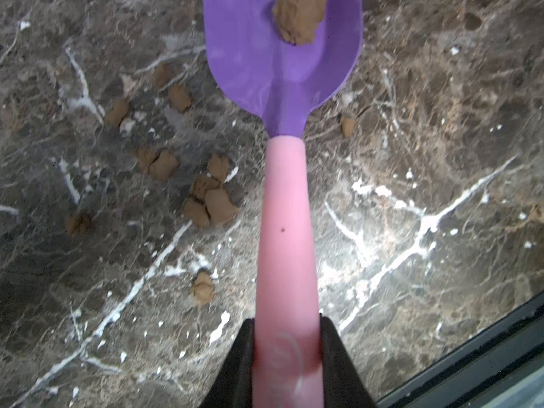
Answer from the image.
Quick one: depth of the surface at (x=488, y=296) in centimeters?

21.2 centimeters

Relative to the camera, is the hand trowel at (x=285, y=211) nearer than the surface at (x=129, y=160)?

yes

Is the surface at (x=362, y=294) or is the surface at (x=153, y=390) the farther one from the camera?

the surface at (x=362, y=294)

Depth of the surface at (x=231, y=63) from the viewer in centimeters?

10.3 centimeters

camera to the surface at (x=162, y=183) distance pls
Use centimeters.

21.4 centimeters

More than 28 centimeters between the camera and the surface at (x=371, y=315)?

no

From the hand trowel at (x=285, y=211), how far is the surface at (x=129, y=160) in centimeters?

18.8 centimeters

